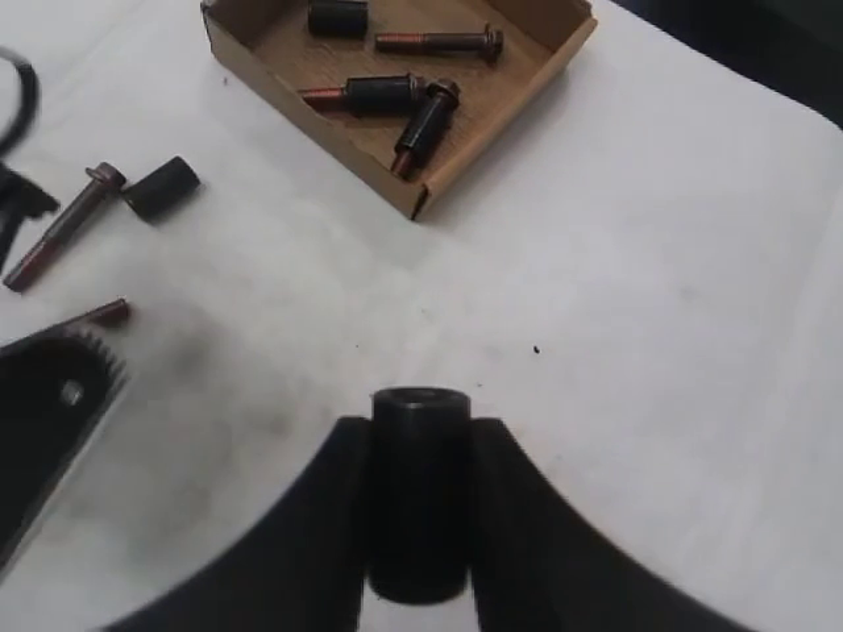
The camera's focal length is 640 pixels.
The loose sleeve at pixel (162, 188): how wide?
2 centimeters
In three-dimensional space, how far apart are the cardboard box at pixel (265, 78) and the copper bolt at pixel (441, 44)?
11 centimeters
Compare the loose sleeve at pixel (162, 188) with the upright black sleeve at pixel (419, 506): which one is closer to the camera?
the upright black sleeve
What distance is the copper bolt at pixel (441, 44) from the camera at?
38 centimeters
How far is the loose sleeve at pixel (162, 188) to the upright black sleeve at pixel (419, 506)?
26 centimeters
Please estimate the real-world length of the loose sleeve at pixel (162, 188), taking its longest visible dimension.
3 centimeters
